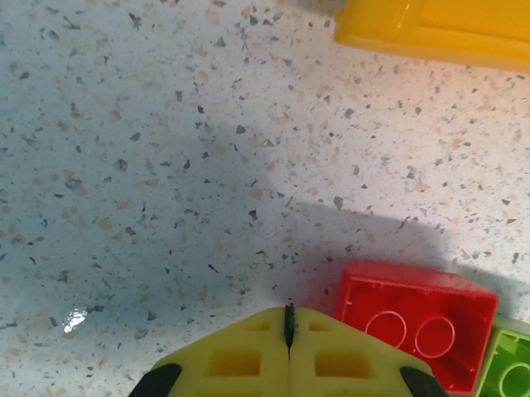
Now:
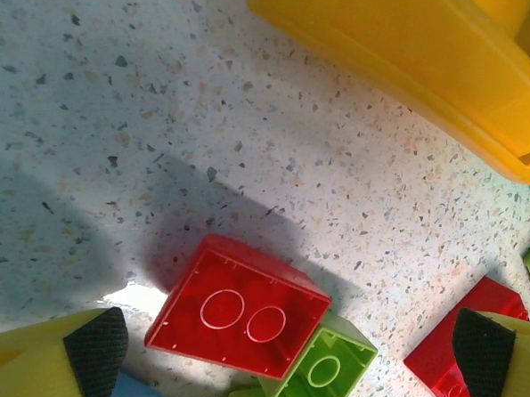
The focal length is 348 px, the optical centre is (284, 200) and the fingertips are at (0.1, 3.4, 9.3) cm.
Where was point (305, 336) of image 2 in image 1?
[481, 341]
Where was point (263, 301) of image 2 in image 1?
[423, 314]
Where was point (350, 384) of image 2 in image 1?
out of view
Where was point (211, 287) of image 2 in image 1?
[367, 313]
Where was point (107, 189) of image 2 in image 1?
[254, 241]
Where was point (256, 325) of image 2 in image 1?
[424, 341]
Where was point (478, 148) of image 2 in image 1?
out of view
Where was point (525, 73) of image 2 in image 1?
out of view
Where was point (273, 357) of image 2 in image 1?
[453, 371]
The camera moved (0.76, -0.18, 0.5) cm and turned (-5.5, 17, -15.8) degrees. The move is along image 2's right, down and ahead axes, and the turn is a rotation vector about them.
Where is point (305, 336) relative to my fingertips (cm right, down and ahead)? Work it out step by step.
In image 1: (481, 341)
Lens distortion: too large to triangulate
Depth: about 11.1 cm
Right of the camera = (x - centre x) * depth / focal length = (305 - 284) * 11.1 / 348 = 0.7 cm
Down from the camera = (y - centre y) * depth / focal length = (336 - 200) * 11.1 / 348 = 4.3 cm
From the fingertips = (right, down, depth) - fingertips = (0.7, 4.3, 11.1) - (0.1, 3.4, 9.3) = (0.6, 0.9, 1.8) cm
Between the fingers? maybe
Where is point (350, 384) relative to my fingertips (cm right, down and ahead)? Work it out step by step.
In image 1: out of view, so can't triangulate
Depth: about 12.7 cm
Right of the camera = (x - centre x) * depth / focal length = (350 - 284) * 12.7 / 348 = 2.4 cm
Down from the camera = (y - centre y) * depth / focal length = (384 - 200) * 12.7 / 348 = 6.7 cm
From the fingertips = (right, down, depth) - fingertips = (2.4, 6.7, 12.7) - (0.1, 3.4, 9.3) = (2.3, 3.3, 3.4) cm
Between the fingers? no
